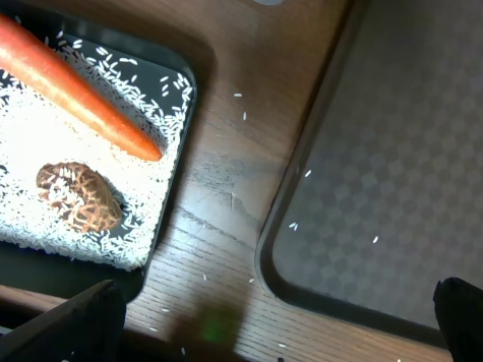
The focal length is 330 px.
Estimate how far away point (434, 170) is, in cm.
28.4
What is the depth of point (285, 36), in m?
0.249
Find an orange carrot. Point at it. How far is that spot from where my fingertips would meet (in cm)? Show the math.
Where the fingertips would meet: pixel (277, 296), depth ≈ 9.5 cm
Orange carrot: pixel (6, 43), depth ≈ 20.6 cm
Forward = object depth − fingertip depth = 20.6 − 9.5 = 11.1 cm
Right of the fingertips ≈ -17.2 cm
Down from the fingertips ≈ -12.0 cm
Distance = √(forward² + right² + down²) = √(11.1² + (-17.2)² + (-12.0)²) = 23.7 cm
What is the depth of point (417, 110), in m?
0.271
